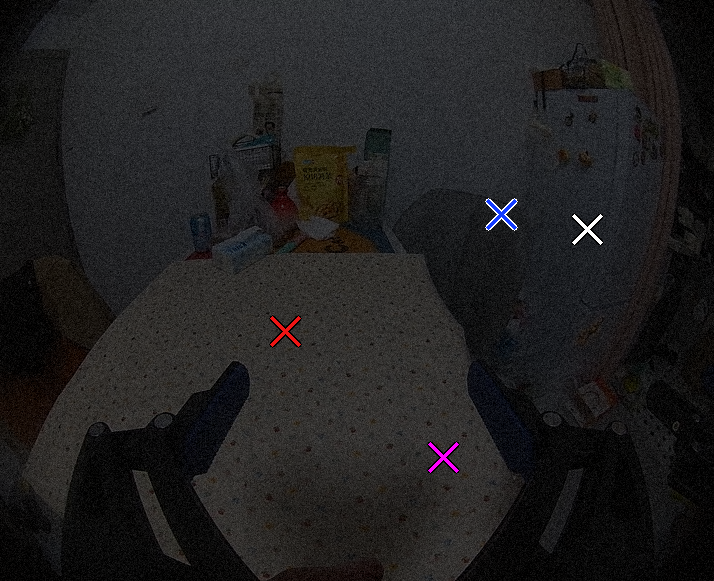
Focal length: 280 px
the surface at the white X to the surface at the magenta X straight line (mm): 1033
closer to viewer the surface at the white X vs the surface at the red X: surface at the red X
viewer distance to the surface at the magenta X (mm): 250
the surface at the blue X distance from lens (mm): 766
